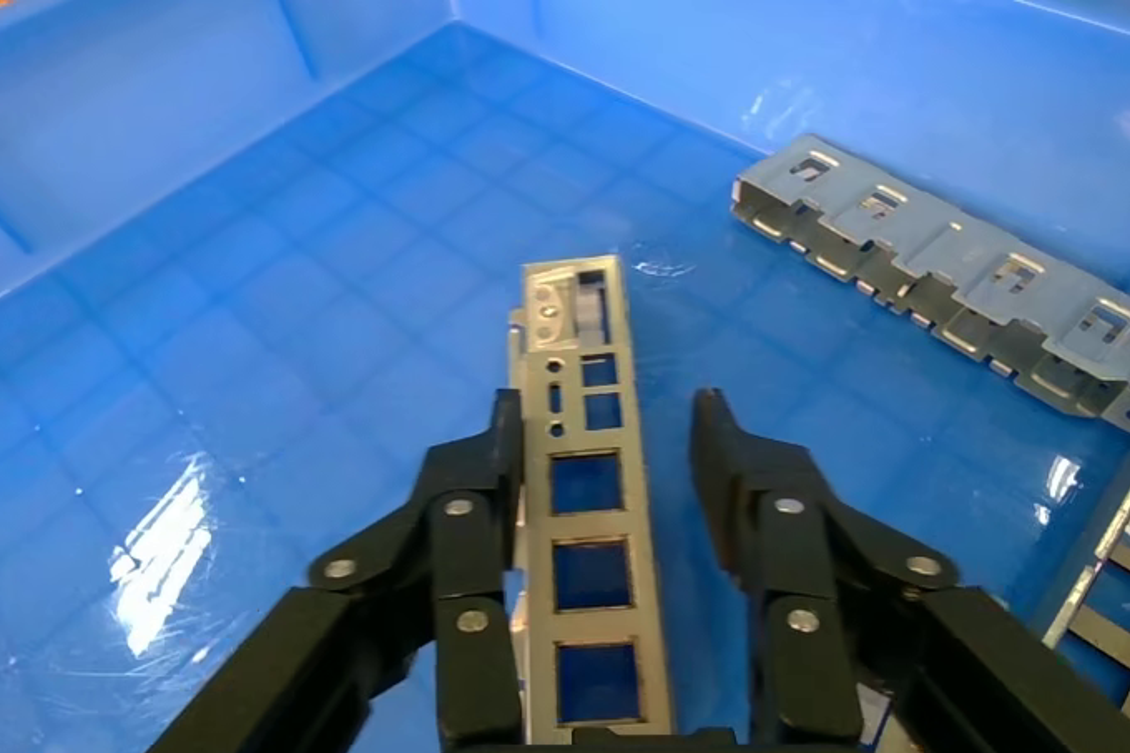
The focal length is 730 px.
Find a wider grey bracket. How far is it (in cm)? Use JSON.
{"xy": [1027, 314], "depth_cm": 17.1}
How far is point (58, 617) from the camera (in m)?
0.175
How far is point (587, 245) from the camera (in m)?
0.225
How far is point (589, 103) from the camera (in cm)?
26.2
